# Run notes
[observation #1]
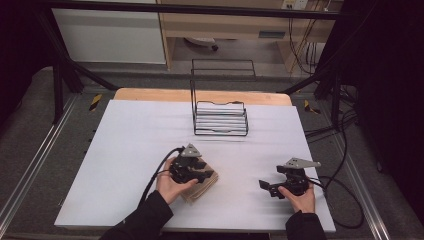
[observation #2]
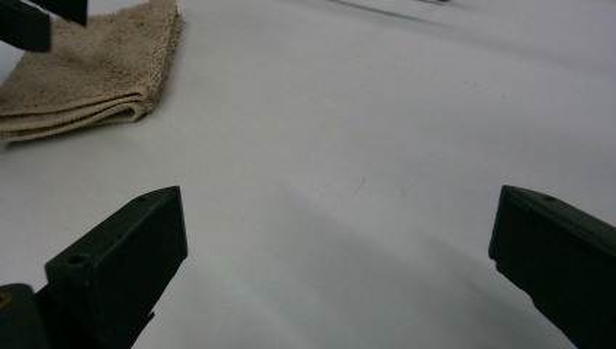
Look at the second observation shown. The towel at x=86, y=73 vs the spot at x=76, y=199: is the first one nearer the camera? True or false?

false

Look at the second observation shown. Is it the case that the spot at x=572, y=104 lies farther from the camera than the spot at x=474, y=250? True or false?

true

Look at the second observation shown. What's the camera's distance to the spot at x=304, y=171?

15.7 cm

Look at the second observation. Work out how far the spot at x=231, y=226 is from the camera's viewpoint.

14.8 cm

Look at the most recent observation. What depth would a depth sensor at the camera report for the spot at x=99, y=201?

17.4 cm

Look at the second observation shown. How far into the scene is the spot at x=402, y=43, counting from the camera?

19.6 cm

